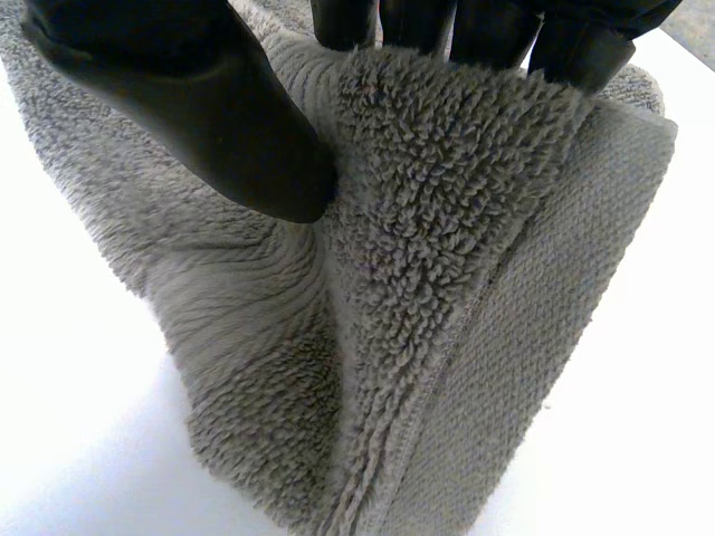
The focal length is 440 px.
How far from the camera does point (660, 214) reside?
35.1cm

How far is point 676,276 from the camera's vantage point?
1.045ft

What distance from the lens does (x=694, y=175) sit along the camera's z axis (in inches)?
15.31

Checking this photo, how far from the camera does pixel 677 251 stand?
1.092 feet

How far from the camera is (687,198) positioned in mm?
370

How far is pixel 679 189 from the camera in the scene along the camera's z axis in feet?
1.227

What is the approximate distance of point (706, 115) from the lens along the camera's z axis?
0.450m

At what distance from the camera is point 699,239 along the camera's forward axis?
346 mm

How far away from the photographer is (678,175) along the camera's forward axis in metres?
0.383
